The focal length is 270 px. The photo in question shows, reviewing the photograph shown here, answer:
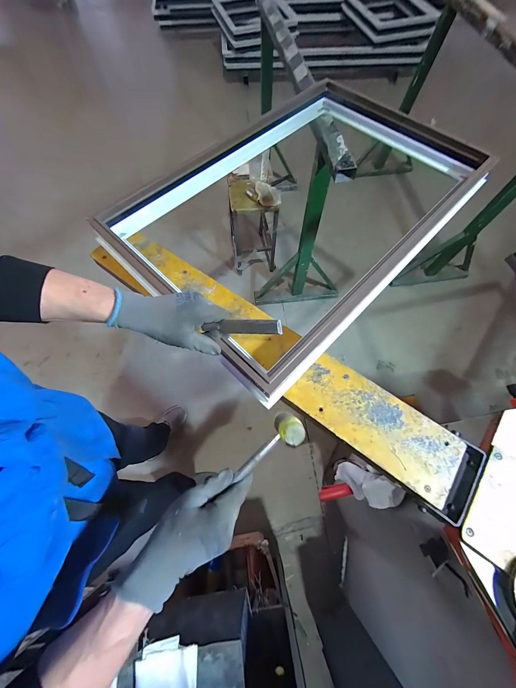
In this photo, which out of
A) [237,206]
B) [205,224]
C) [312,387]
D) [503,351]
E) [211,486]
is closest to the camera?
[211,486]

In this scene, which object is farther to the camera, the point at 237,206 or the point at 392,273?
the point at 237,206

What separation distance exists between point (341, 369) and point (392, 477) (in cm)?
18.9

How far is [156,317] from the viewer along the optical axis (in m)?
0.385

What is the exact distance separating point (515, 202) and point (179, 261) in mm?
1820

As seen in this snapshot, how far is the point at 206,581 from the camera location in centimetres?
90.2

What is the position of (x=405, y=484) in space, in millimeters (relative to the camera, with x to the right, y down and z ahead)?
(230, 220, 427)

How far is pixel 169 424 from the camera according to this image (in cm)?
129.0

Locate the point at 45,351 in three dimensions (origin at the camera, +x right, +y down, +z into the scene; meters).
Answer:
(-1.122, 0.038, 1.404)

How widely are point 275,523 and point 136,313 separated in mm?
1207

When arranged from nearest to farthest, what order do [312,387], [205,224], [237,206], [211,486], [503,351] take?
[211,486] < [312,387] < [237,206] < [503,351] < [205,224]

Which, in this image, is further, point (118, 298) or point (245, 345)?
point (245, 345)

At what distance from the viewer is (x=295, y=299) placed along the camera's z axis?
1.611 metres

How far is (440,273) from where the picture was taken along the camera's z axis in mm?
1689

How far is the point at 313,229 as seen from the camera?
1.137m

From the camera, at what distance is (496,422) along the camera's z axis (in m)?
0.487

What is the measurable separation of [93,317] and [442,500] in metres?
0.585

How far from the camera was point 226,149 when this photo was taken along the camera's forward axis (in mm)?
690

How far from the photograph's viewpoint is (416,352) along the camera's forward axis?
4.936 feet

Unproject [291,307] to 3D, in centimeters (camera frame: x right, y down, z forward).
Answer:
(19.9, -21.9, 162.3)

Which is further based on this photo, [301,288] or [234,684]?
[301,288]

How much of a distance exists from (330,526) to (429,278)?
4.982 feet

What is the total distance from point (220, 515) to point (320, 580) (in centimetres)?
114.7
